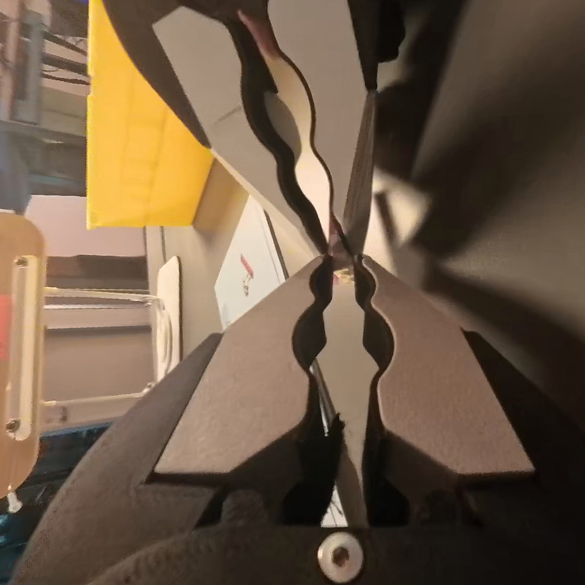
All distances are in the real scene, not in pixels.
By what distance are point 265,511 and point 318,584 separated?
0.01 m

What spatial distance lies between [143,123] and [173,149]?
0.115 ft

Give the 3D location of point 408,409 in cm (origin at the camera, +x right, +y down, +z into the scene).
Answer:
(2.4, 2.3, 7.2)

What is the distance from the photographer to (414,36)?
0.485ft

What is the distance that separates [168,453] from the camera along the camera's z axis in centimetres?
7.1

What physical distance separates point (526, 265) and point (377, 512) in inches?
4.73

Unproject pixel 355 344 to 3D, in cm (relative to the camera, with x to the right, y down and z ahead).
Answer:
(3.1, 2.5, 17.8)

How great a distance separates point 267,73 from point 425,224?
0.08m

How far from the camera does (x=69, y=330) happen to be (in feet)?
13.28

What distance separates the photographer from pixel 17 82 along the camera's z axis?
7.285 ft

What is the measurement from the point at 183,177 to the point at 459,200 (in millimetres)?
330

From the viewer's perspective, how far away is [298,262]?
0.760ft

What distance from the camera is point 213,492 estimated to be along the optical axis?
2.51 inches

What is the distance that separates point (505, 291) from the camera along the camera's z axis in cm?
10.9

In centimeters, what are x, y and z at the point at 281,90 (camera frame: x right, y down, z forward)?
(-0.5, -13.1, 25.3)

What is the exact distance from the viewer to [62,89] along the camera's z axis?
353.3 cm

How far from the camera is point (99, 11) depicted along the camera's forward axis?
264 millimetres
